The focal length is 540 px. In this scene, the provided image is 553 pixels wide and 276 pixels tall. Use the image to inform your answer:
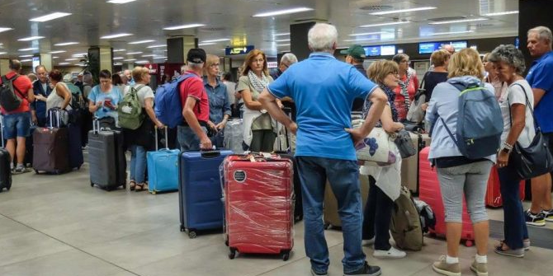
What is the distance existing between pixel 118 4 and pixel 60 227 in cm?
592

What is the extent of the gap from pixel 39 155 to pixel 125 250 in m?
4.33

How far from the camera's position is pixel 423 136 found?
5.47 metres

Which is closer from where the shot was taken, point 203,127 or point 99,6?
point 203,127

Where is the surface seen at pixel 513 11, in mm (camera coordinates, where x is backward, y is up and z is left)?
(-11772, 2760, -5185)

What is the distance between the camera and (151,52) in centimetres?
2375

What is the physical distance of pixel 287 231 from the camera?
12.1ft

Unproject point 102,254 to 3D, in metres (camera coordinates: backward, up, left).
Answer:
(-3.92, -0.86, 1.28)

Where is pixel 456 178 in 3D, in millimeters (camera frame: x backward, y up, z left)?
(-3258, -245, -1087)

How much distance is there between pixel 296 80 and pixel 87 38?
569 inches

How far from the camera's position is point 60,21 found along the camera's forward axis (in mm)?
11891

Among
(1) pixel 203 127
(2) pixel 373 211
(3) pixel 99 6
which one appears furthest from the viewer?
(3) pixel 99 6

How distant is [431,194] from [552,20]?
5.95 metres

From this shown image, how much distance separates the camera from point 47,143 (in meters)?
7.57

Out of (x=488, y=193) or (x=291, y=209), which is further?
(x=488, y=193)

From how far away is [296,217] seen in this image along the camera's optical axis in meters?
4.76

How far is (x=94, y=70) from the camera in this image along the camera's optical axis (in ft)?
53.0

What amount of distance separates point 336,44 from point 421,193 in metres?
1.60

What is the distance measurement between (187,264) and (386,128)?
63.8 inches

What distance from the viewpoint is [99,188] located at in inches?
257

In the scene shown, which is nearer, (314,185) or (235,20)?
(314,185)

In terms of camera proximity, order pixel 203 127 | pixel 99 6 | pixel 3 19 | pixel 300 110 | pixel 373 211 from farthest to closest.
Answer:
pixel 3 19 → pixel 99 6 → pixel 203 127 → pixel 373 211 → pixel 300 110

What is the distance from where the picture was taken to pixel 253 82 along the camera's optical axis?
4.82m
